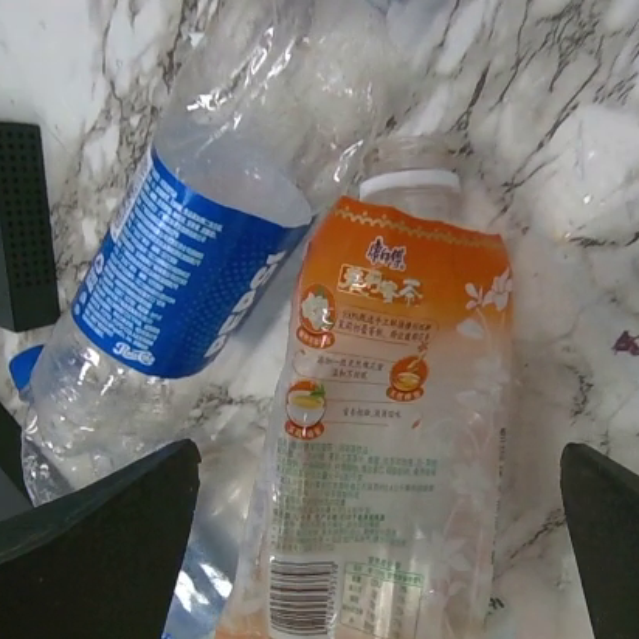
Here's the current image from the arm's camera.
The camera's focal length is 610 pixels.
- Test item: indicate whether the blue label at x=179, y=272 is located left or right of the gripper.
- Left
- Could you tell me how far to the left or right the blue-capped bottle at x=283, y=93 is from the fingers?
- Left by 4 cm
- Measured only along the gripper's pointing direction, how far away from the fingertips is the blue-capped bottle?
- Roughly 14 cm
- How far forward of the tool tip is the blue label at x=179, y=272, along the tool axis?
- Roughly 7 cm
